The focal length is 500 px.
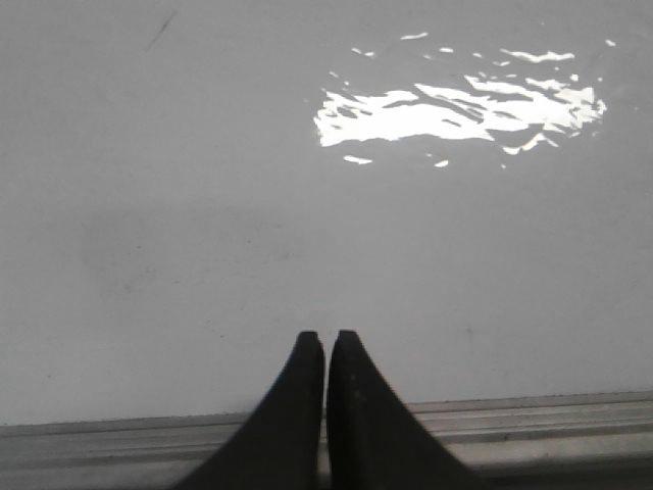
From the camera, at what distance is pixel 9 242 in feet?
0.535

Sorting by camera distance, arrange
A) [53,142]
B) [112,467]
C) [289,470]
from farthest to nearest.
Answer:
1. [53,142]
2. [112,467]
3. [289,470]

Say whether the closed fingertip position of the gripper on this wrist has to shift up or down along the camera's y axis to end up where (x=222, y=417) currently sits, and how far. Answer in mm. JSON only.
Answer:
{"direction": "down", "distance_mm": 24}

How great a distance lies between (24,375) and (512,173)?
16.8cm

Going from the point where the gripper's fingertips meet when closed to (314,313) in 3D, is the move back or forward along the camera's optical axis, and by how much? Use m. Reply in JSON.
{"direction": "forward", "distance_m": 0.044}

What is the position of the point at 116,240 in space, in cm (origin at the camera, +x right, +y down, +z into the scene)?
(-6.8, 0.5, 16.4)

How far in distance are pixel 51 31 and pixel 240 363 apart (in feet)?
0.435

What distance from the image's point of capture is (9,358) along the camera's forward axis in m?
0.156

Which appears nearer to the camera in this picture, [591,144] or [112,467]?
[112,467]

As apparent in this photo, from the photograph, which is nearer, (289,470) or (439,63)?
(289,470)

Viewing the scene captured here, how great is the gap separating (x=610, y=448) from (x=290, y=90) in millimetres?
151

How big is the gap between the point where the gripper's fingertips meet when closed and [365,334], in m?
0.046

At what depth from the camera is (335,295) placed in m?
0.162

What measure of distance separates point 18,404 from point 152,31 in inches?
5.08

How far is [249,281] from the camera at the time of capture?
0.530 ft

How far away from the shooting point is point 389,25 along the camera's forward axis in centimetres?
18.1

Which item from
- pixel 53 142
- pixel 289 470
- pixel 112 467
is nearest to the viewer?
pixel 289 470

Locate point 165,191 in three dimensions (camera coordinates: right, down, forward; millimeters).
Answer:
(-53, -11, 167)

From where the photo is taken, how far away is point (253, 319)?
0.524 feet

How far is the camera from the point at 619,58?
0.181 meters

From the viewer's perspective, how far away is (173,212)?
6.54 inches

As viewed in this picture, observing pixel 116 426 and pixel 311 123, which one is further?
pixel 311 123

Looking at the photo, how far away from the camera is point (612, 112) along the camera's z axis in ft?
0.585

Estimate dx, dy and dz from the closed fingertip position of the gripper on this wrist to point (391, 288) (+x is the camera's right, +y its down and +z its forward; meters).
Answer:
(0.021, -0.012, 0.046)

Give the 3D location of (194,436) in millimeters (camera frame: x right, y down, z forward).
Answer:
(-39, 62, 147)

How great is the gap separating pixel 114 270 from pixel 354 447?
11.7cm
